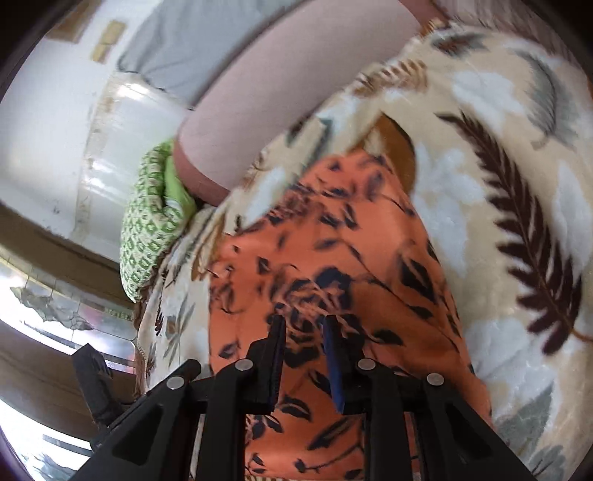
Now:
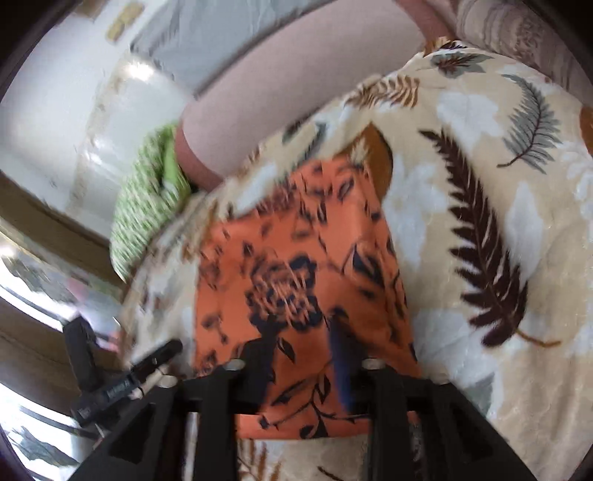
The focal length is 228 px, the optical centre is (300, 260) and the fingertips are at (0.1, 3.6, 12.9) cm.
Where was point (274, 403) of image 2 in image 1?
[313, 446]
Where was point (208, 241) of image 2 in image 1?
[218, 258]
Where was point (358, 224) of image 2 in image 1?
[397, 225]
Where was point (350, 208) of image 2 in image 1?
[384, 207]
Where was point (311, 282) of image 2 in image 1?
[346, 299]
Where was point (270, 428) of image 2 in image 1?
[308, 472]
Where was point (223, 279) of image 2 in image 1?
[237, 302]
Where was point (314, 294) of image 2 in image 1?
[351, 313]
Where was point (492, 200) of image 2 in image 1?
[533, 185]
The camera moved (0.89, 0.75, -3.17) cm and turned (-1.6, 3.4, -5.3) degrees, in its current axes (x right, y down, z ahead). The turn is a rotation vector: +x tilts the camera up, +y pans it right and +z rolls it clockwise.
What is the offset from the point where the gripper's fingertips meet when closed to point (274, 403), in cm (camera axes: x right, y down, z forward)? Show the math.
In image 1: (313, 446)
Lens distortion: too large to triangulate
Depth by eye ≈ 13.6 cm
Right of the camera ≈ -1.8 cm
Down from the camera ≈ 10.0 cm
From the fingertips = (right, down, depth) - fingertips = (-1.8, 10.0, 13.6) - (0.1, 3.6, 12.9) = (-1.9, 6.4, 0.7) cm
Between the fingers? no
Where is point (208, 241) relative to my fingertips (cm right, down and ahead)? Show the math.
In image 1: (218, 258)
Lens distortion: small
Corrected for the turn = (218, 258) rotated by (1.6, -3.4, 5.3) degrees = (203, 243)
Disparity in x = 203 - 208 = -5 px, too small to triangulate
Depth by eye ≈ 31.2 cm
Right of the camera ≈ -13.3 cm
Down from the camera ≈ -2.8 cm
From the fingertips = (right, down, depth) - fingertips = (-13.3, -2.8, 31.2) - (0.1, 3.6, 12.9) = (-13.4, -6.4, 18.3) cm
Between the fingers? no
